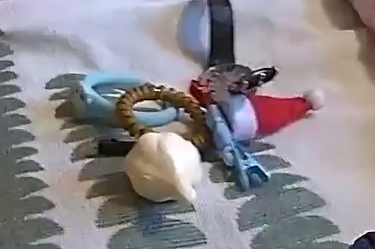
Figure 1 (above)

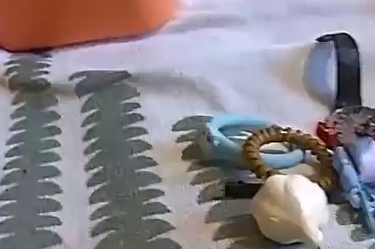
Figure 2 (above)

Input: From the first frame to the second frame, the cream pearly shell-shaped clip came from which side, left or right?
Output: left
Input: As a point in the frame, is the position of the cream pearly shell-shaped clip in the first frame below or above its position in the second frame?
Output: above
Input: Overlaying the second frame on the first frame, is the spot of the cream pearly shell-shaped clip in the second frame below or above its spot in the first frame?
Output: below
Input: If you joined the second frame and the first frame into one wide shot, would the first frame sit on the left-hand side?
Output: no
